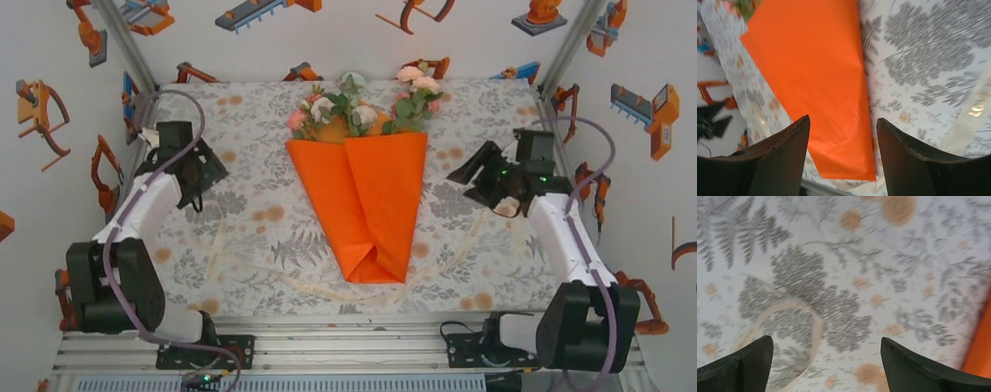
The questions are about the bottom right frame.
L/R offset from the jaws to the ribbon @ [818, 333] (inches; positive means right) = -0.4
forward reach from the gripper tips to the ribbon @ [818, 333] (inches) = 2.2
